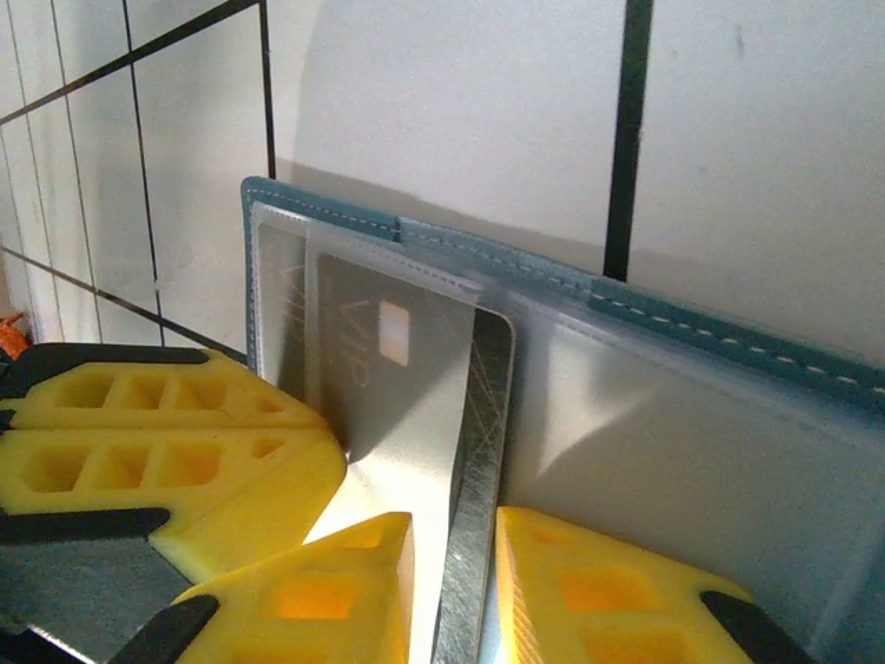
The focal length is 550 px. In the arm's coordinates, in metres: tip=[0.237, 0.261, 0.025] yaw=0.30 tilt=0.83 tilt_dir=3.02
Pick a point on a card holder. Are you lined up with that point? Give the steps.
Card holder: at (699, 436)
Where the gripper would land if lowered vertically: (495, 517)
Gap right in the image ≈ 0.034 m
Gap up in the image ≈ 0.023 m
Image right, in the arm's axes = (cos(yaw), sin(yaw)) = (cos(0.30), sin(0.30)) = (0.955, 0.296)
Image up, in the arm's axes = (-sin(yaw), cos(yaw)) = (-0.296, 0.955)
Move = gap right × image right + gap up × image up = 0.034 × (0.955, 0.296) + 0.023 × (-0.296, 0.955) = (0.026, 0.032) m
Target = tip + move = (0.237, 0.261) + (0.026, 0.032) = (0.263, 0.293) m
Distance to move = √(0.026² + 0.032²) = 0.041 m
Lined up (within 0.02 m)? 0.041 ≥ 0.02, so no
